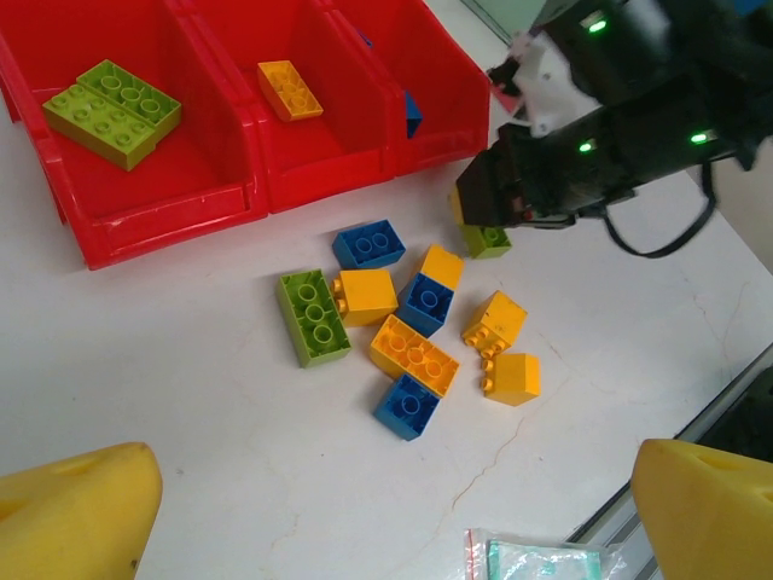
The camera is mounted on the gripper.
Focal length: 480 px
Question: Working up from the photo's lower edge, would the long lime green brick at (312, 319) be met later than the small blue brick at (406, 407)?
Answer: Yes

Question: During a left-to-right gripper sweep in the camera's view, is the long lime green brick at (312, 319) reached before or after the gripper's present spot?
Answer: Before

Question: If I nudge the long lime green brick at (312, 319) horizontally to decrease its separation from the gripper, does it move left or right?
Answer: Right

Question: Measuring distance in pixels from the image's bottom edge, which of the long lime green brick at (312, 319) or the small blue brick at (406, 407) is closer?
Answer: The small blue brick

